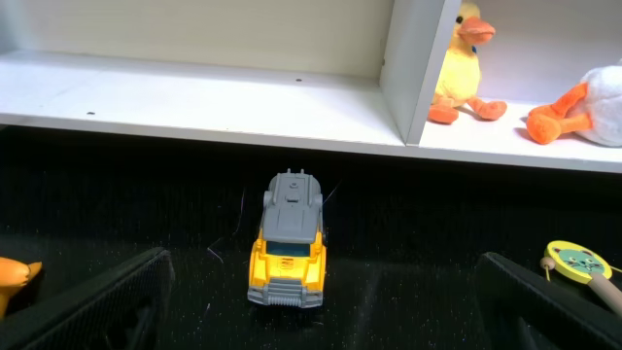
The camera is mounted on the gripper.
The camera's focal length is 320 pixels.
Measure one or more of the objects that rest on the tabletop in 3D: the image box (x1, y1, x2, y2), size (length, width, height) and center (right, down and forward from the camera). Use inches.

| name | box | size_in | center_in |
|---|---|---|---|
| yellow toy truck | [248, 169, 327, 308] | [3.5, 2.2, 2.9] | [-0.7, 2.3, 10.1] |

